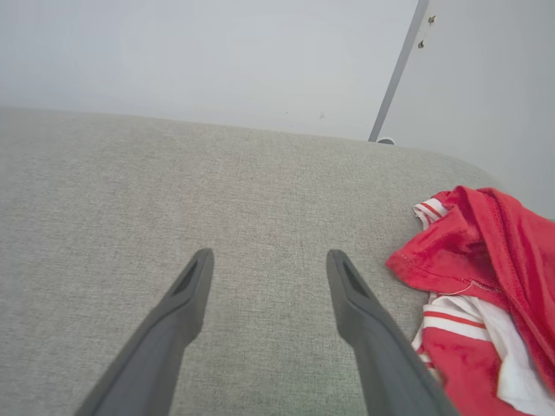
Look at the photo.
> distance from camera to the spot at (469, 82)?
A. 117.3 cm B. 11.3 cm C. 53.8 cm D. 24.7 cm
C
> How far does the spot at (81, 199) sit from the garment at pixel (504, 277)?
A. 18.5 cm B. 11.1 cm C. 31.0 cm D. 51.7 cm
C
> is the garment at pixel (504, 277) nearer to camera compared to the spot at (410, 66)
A. Yes B. No
A
> farther from camera: the spot at (424, 40) than the spot at (522, 397)?
A. No B. Yes
B
> Distance of the spot at (81, 199) from the lens?
A. 90.0 cm B. 44.8 cm C. 22.3 cm
C
> Let me know the depth of the spot at (42, 218).
A. 39.1 cm B. 20.4 cm
B
> What's the range from the camera to the spot at (342, 310)?
A. 18.7 cm B. 8.5 cm
B
> Please give distance of the spot at (410, 66) from the spot at (42, 218).
A. 57.6 cm B. 27.7 cm C. 13.3 cm
A
